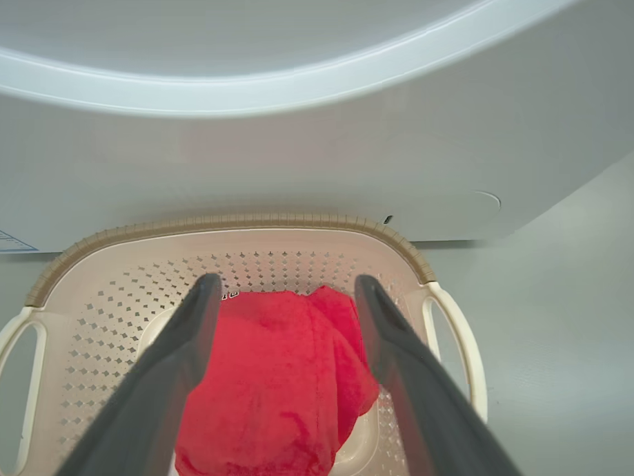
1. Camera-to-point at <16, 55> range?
16.4 centimeters.
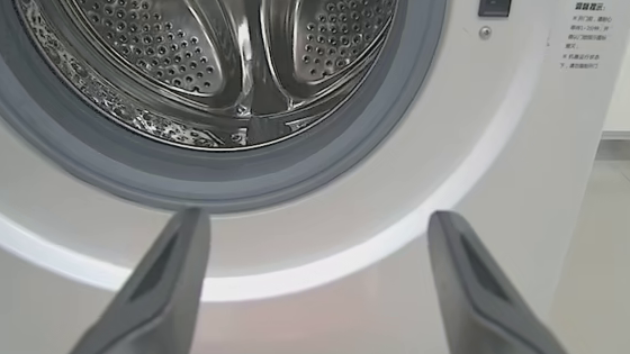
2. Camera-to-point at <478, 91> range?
39.8 centimeters.
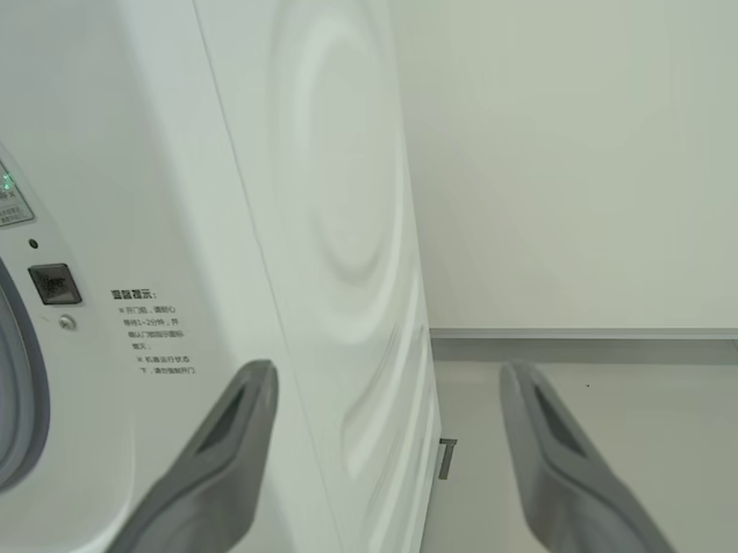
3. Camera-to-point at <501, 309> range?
94.5 centimeters.
